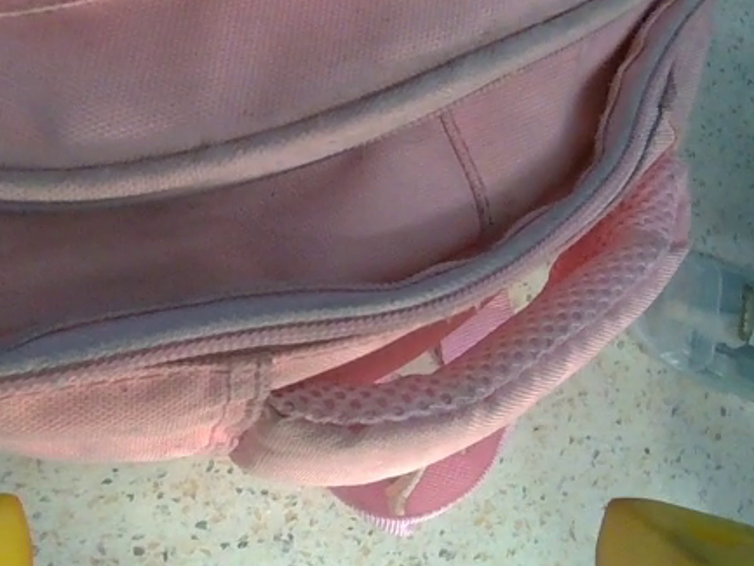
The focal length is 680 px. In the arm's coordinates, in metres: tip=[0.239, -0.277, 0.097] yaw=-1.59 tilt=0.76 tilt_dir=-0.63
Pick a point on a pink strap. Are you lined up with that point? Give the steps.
Pink strap: pixel (323, 434)
Where the gripper would land if it went straight down: (150, 462)
Error right in the image ≈ 0.015 m
Error up in the image ≈ 0.011 m
Image right, in the arm's axes = (cos(yaw), sin(yaw)) = (cos(-1.59), sin(-1.59)) = (-0.019, -1.000)
Image up, in the arm's axes = (-sin(yaw), cos(yaw)) = (1.000, -0.019)
Move = error right × image right + error up × image up = 0.015 × (-0.019, -1.000) + 0.011 × (1.000, -0.019) = (0.011, -0.015) m
Goal = tip + move = (0.239, -0.277) + (0.011, -0.015) = (0.250, -0.292) m
Length of the move = √(0.011² + (-0.015)²) = 0.019 m
Lined up (within 0.02 m)? 0.019 < 0.02, so yes
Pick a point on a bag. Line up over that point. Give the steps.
Bag: pixel (133, 161)
Where the gripper would land if it went straight down: (150, 462)
Error right in the image ≈ -0.023 m
Error up in the image ≈ 0.055 m
Image right, in the arm's axes = (cos(yaw), sin(yaw)) = (cos(-1.59), sin(-1.59)) = (-0.019, -1.000)
Image up, in the arm's axes = (-sin(yaw), cos(yaw)) = (1.000, -0.019)
Move = error right × image right + error up × image up = -0.023 × (-0.019, -1.000) + 0.055 × (1.000, -0.019) = (0.055, 0.022) m
Goal = tip + move = (0.239, -0.277) + (0.055, 0.022) = (0.294, -0.255) m
Length of the move = √(0.055² + 0.022²) = 0.059 m
Lined up before moving (within 0.02 m)? 0.059 ≥ 0.02, so no
